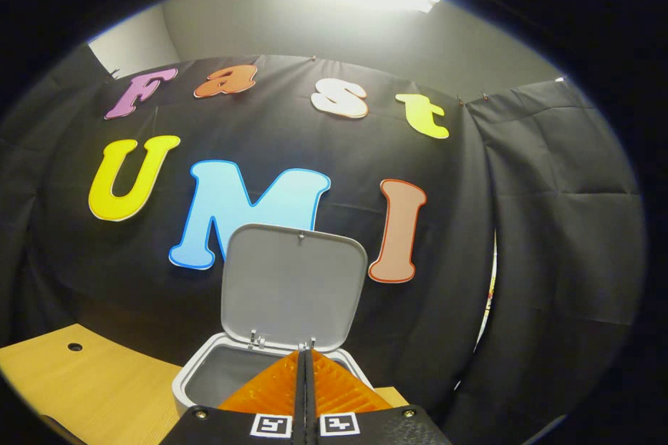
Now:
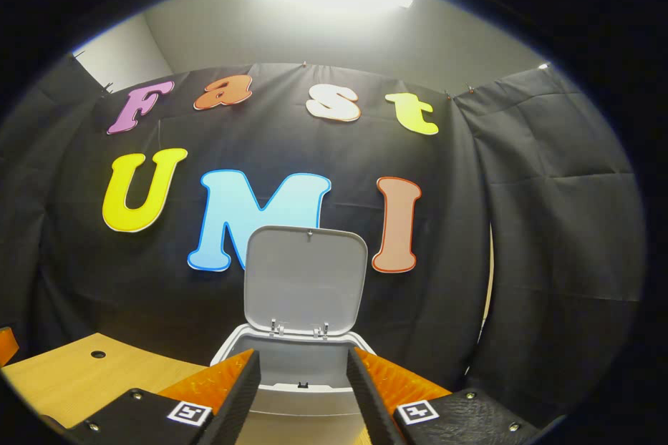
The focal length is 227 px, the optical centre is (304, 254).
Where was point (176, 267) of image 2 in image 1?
[158, 261]
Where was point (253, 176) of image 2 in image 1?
[246, 169]
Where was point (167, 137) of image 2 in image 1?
[162, 124]
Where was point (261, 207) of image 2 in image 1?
[252, 202]
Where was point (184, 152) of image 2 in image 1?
[177, 140]
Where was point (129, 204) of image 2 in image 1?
[116, 191]
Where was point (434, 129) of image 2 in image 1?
[445, 134]
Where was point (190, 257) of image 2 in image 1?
[172, 252]
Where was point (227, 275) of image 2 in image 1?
[210, 274]
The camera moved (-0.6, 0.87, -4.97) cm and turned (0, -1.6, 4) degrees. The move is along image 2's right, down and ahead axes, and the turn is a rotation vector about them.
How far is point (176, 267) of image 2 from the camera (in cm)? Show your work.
Match in image 1: (158, 261)
Lens distortion: too large to triangulate
Estimated depth ≈ 55.5 cm
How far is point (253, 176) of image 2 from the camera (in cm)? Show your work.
Match in image 1: (246, 169)
Lens distortion: too large to triangulate
Estimated depth ≈ 57.5 cm
